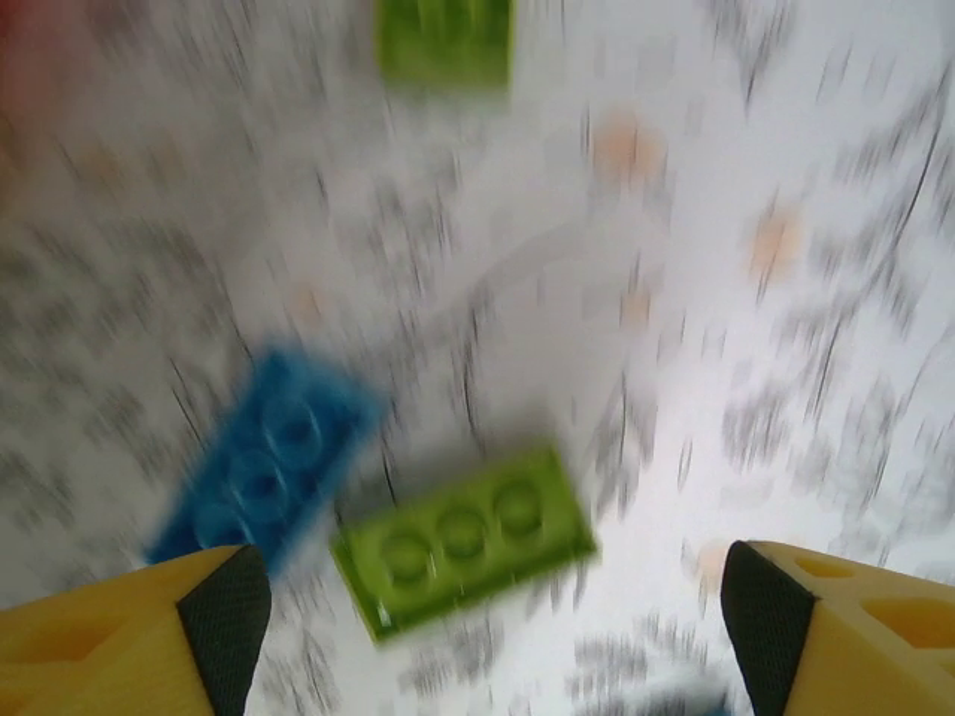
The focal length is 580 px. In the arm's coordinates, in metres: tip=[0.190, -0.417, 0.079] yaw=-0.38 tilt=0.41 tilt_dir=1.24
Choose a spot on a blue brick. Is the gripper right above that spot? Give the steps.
Blue brick: at (266, 472)
Where the gripper would land: (497, 484)
Offset right in the picture: about -0.056 m
Offset up in the picture: about 0.007 m
Picture right, in the arm's axes = (cos(yaw), sin(yaw)) = (cos(-0.38), sin(-0.38)) = (0.929, -0.371)
Picture up, in the arm's axes = (-sin(yaw), cos(yaw)) = (0.371, 0.929)
Move = offset right * picture right + offset up * picture up = -0.056 * (0.929, -0.371) + 0.007 * (0.371, 0.929) = (-0.049, 0.027) m
New position = tip + move = (0.190, -0.417) + (-0.049, 0.027) = (0.141, -0.390) m
Distance to move = sqrt((-0.049)^2 + 0.027^2) = 0.056 m
Lined up (within 0.02 m)? 0.056 >= 0.02, so no
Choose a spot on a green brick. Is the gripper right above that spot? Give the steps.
Green brick: at (461, 540)
Where the gripper would land: (497, 484)
Offset right in the picture: about -0.009 m
Offset up in the picture: about -0.014 m
Picture right, in the arm's axes = (cos(yaw), sin(yaw)) = (cos(-0.38), sin(-0.38)) = (0.929, -0.371)
Picture up, in the arm's axes = (-sin(yaw), cos(yaw)) = (0.371, 0.929)
Move = offset right * picture right + offset up * picture up = -0.009 * (0.929, -0.371) + (-0.014) * (0.371, 0.929) = (-0.014, -0.010) m
New position = tip + move = (0.190, -0.417) + (-0.014, -0.010) = (0.176, -0.427) m
Distance to move = sqrt((-0.014)^2 + (-0.010)^2) = 0.017 m
Lined up (within 0.02 m)? 0.017 < 0.02, so yes
